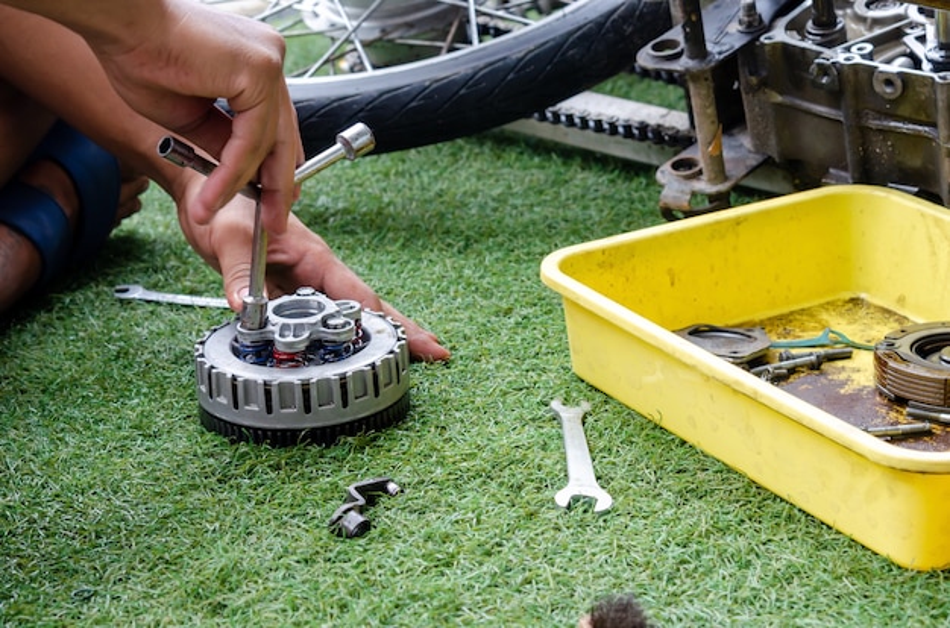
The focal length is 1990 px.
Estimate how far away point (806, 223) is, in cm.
123.5
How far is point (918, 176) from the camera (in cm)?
122.1
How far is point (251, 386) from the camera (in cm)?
110.1
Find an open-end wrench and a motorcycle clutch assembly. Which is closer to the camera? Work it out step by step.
Open-end wrench: pixel (166, 296), depth ≈ 132.7 cm
Motorcycle clutch assembly: pixel (304, 373), depth ≈ 110.2 cm
Depths: 110.2 < 132.7
Closer: motorcycle clutch assembly
